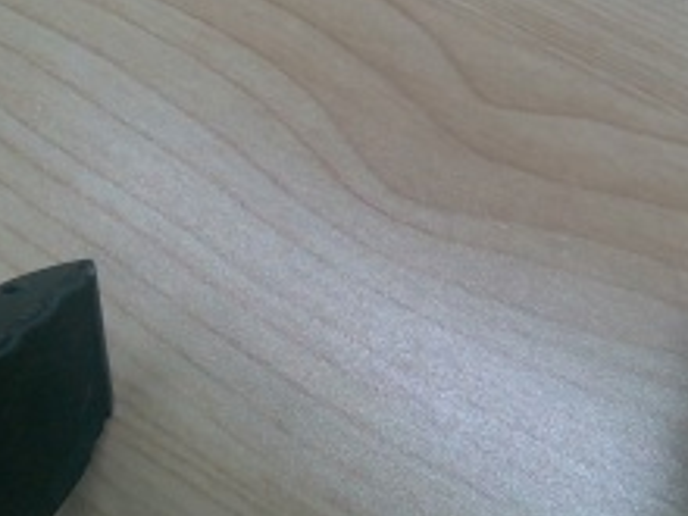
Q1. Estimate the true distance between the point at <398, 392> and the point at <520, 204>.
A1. approx 1.5 inches

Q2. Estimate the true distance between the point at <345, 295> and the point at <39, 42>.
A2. approx 3.1 inches

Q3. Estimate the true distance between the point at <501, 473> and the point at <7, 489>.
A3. approx 2.4 inches

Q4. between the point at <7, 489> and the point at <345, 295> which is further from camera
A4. Farther: the point at <345, 295>

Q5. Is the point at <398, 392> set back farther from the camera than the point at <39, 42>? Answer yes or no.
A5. no

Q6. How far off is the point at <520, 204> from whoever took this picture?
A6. Around 4.4 inches.

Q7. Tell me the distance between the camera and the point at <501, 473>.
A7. 3.7 inches.

